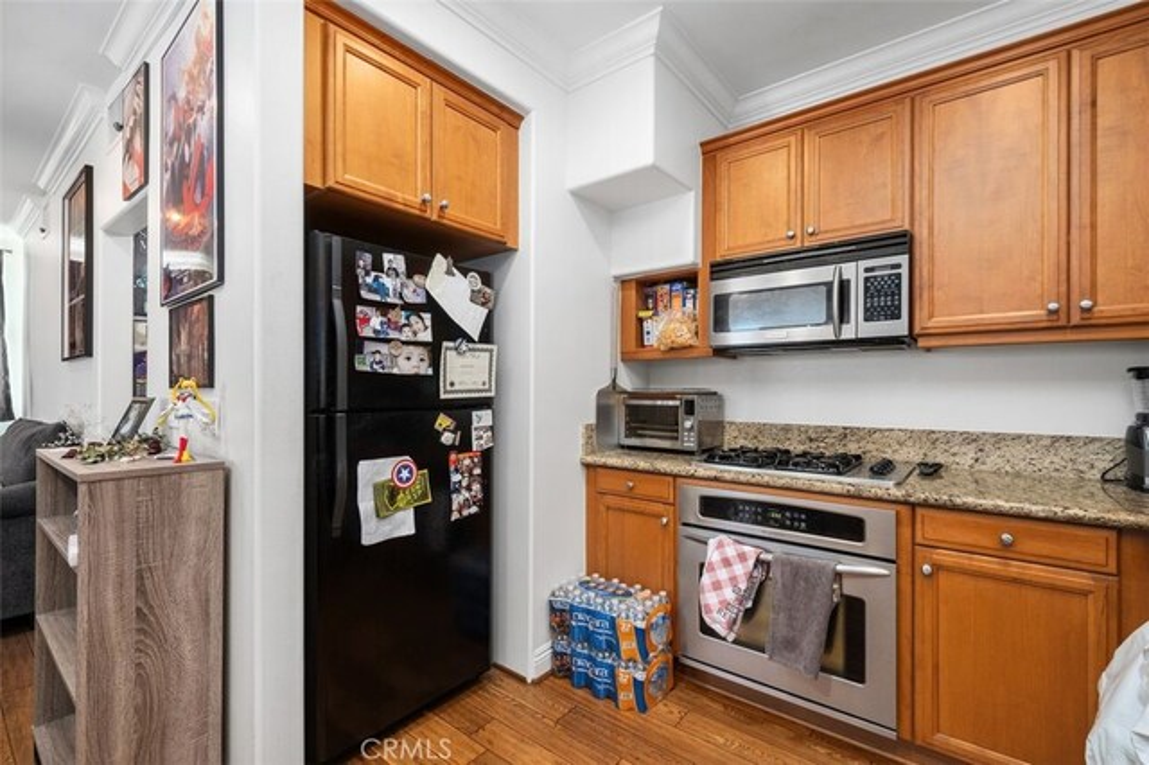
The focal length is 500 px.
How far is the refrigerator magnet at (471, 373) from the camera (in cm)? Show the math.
Opposite edges: (462, 340), (462, 399)
Real span ≈ 23.1 cm
Apparent span = 399 - 340 = 59 px
Distance = focal length · real span / apparent span = 500 · 23.1 / 59 = 195.8 cm
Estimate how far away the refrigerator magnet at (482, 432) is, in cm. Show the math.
Opposite edges: (481, 409), (482, 451)
Real span ≈ 16.9 cm
Apparent span = √((482 - 481)² + (451 - 409)²) = 42 px
Distance = focal length · real span / apparent span = 500 · 16.9 / 42 = 201.2 cm
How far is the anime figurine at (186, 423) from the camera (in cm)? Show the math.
Opposite edges: (191, 378), (176, 462)
Real span ≈ 27.0 cm
Apparent span = √((191 - 176)² + (462 - 378)²) = 85 px
Distance = focal length · real span / apparent span = 500 · 27.0 / 85 = 158.8 cm
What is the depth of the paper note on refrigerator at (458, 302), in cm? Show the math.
Opposite edges: (431, 264), (486, 319)
Real span ≈ 29.8 cm
Apparent span = √((486 - 431)² + (319 - 264)²) = 78 px
Distance = focal length · real span / apparent span = 500 · 29.8 / 78 = 191.0 cm
